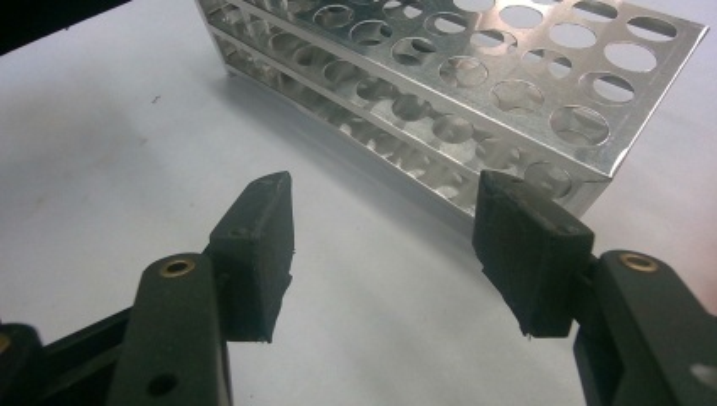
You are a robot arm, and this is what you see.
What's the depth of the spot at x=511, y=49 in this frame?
14.8cm
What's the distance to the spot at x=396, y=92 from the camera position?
17.2cm
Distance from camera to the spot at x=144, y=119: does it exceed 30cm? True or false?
false
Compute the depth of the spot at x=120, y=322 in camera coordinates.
6.7cm
